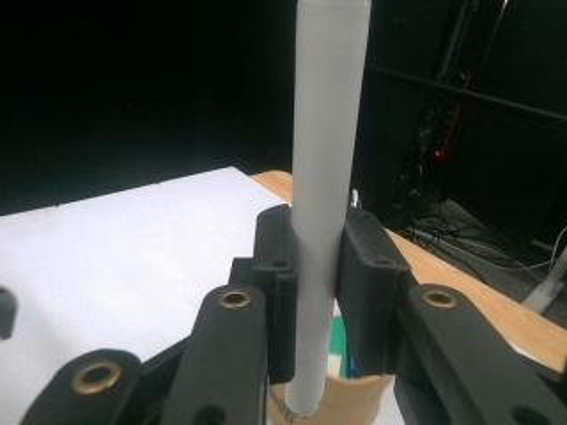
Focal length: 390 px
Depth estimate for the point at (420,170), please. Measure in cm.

189 centimetres

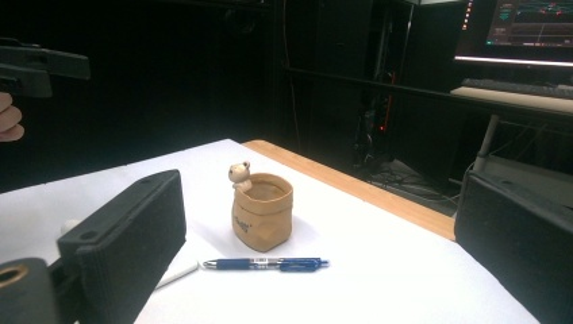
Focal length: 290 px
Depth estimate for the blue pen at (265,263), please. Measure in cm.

35 centimetres

